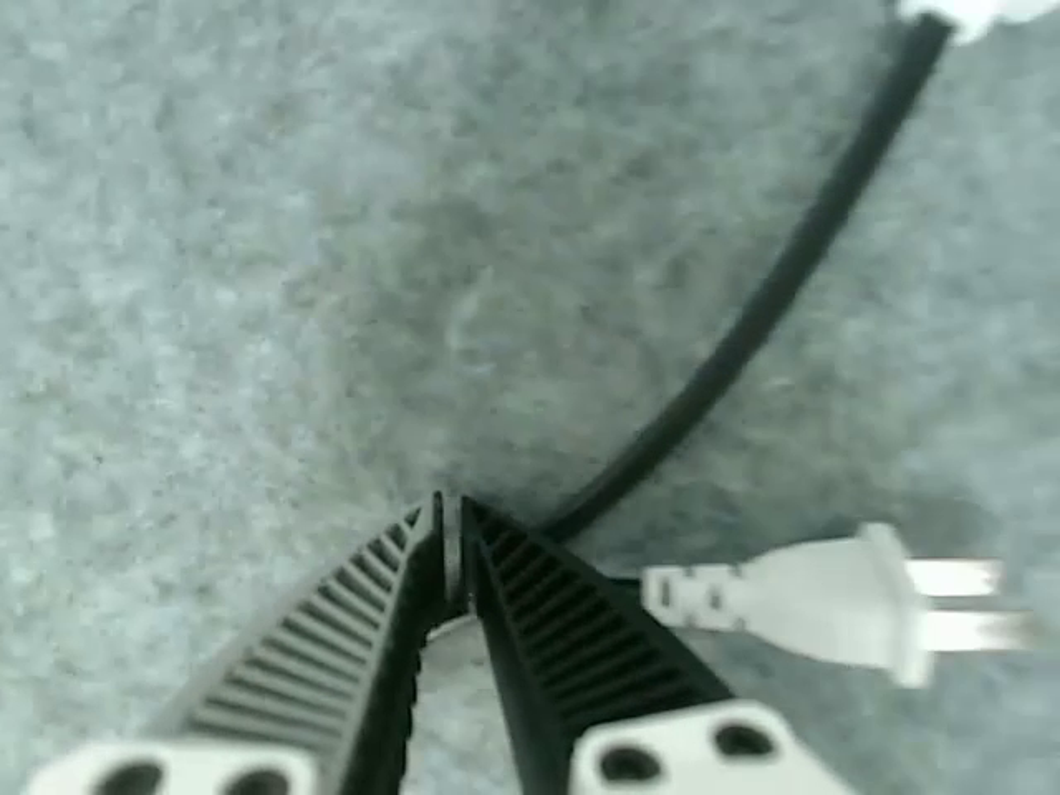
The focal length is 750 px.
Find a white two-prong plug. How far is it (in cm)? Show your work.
Location: (812, 600)
Endpoints: (822, 661), (855, 534)
Apparent size = sqrt((855 - 822)^2 + (661 - 534)^2) = 131 px
Real size ≈ 2.1 cm
Distance = focal length * real size / apparent size = 750 * 2.1 / 131 = 12.0 cm
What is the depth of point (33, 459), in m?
0.140
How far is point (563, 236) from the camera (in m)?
0.128
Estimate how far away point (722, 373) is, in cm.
12.7
